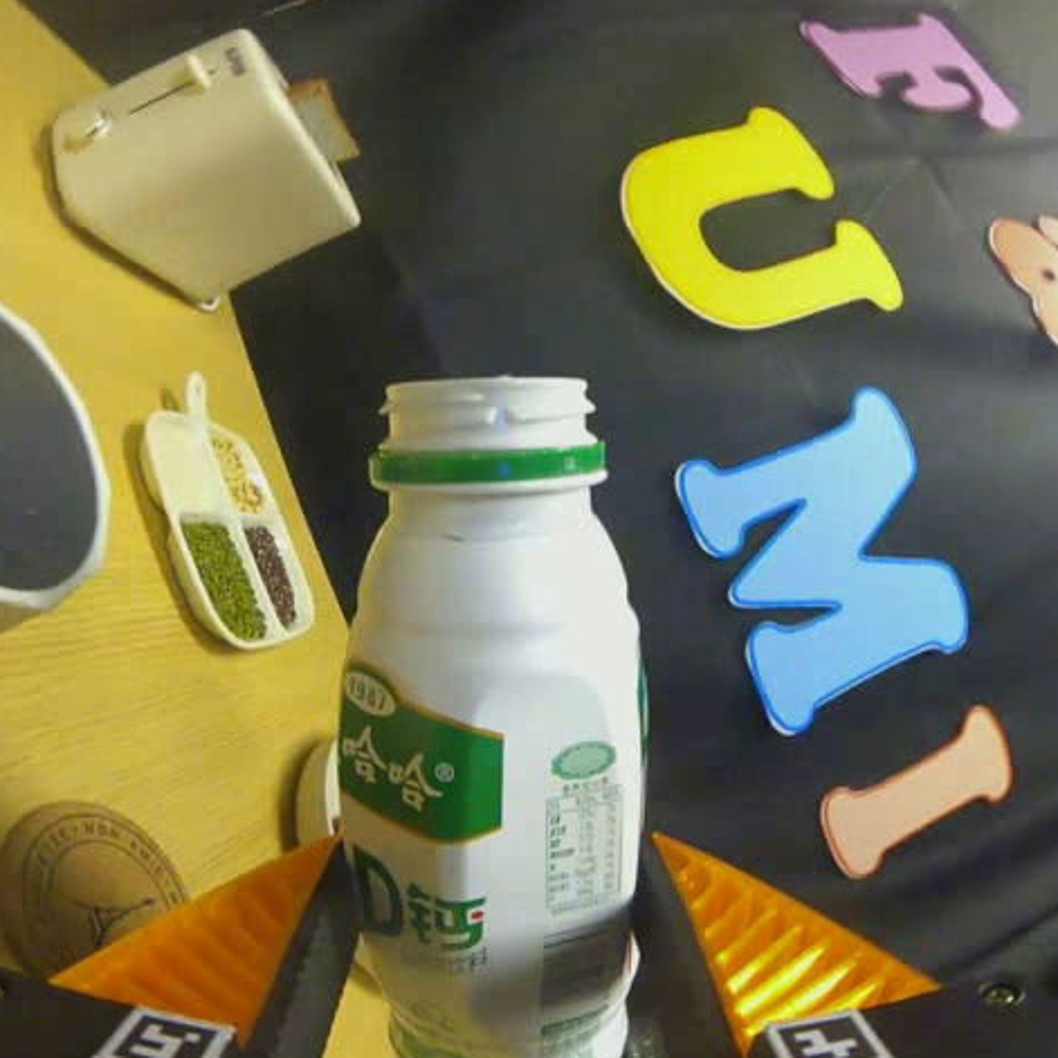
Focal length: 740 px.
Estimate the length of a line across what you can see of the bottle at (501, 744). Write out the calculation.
Actual size ≈ 4.8 cm
Endpoints: (338, 744), (641, 744)
Size in the image = 641 - 338 = 303 px
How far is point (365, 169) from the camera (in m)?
0.825
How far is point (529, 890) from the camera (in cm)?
10.9
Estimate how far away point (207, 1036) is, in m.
0.066
